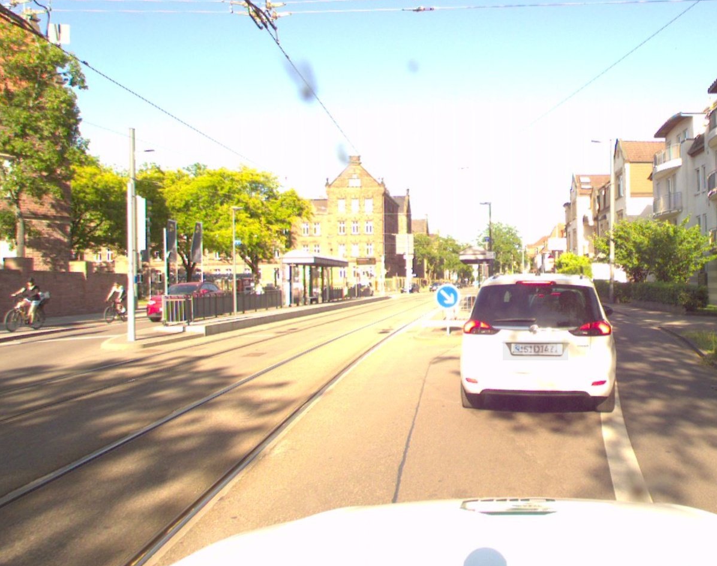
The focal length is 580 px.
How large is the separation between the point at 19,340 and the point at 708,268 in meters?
30.6

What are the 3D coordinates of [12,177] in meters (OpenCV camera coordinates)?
(-17.00, -5.42, 35.38)

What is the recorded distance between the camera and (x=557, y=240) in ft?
184

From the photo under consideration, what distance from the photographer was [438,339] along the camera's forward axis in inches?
574

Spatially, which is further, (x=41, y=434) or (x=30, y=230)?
(x=30, y=230)

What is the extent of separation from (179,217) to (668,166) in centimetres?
4221

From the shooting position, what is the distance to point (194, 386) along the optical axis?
986cm

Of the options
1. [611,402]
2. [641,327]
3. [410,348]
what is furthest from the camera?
[641,327]

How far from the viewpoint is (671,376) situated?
27.8 feet

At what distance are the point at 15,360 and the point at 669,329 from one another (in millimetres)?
16012

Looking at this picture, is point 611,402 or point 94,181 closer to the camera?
point 611,402

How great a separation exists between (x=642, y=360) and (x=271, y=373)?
688 cm

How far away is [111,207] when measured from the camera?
62.0 metres

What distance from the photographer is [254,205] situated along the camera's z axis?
58384mm

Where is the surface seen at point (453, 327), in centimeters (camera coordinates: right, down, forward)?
(300, 132, 1750)

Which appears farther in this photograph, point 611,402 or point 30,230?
point 30,230

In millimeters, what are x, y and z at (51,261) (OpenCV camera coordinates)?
(-18814, -1408, 43654)

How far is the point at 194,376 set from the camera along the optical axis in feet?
35.9

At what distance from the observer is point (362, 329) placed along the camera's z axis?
20064 millimetres

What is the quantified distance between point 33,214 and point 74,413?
127 feet

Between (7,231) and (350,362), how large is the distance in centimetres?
3215

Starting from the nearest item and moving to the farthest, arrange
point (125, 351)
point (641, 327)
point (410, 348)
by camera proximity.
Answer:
point (410, 348) < point (125, 351) < point (641, 327)

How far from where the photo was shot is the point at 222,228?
186 ft
